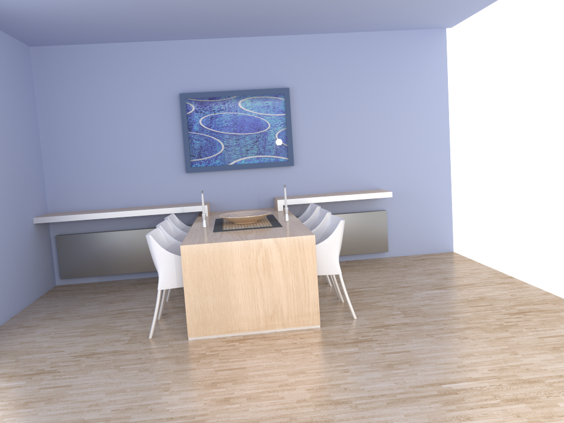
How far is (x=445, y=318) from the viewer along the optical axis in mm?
4063

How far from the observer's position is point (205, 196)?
619 centimetres

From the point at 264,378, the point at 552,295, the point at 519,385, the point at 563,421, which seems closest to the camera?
the point at 563,421

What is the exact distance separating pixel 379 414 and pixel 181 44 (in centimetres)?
471

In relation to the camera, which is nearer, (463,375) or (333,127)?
(463,375)

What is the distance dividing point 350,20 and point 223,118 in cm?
176

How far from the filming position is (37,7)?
4450 millimetres

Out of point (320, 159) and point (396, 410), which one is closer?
point (396, 410)

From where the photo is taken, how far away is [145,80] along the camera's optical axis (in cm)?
599

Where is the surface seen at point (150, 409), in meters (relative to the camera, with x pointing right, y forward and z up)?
(-0.71, 2.89, -1.08)

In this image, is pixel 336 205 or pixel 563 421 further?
pixel 336 205

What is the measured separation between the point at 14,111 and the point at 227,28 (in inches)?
91.2

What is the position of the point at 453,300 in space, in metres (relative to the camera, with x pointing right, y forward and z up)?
(1.47, 4.51, -0.76)

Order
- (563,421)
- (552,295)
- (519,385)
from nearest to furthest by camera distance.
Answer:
(563,421), (519,385), (552,295)

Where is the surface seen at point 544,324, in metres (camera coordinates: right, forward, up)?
(1.88, 3.79, -0.81)

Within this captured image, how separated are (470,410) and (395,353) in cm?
83

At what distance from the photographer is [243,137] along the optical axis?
20.0 ft

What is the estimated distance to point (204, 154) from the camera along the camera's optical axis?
6.07m

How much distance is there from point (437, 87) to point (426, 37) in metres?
0.60

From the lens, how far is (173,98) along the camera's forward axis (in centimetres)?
604

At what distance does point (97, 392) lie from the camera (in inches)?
124

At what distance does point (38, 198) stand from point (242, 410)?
4.03 meters

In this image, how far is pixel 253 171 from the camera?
244 inches
